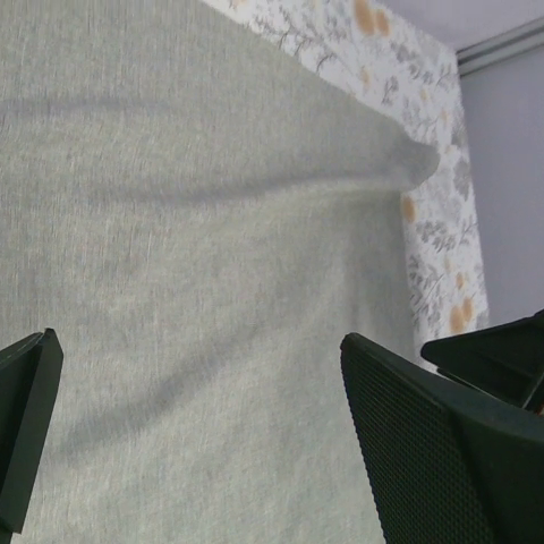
Please say if the grey cloth at (73, 167) is on the left or right of the tool.
[a] right
[b] left
-> b
Would a 30 cm advance of the TCP along its approach vector fall short of the grey cloth at (73, 167)?
[a] Yes
[b] No
-> b
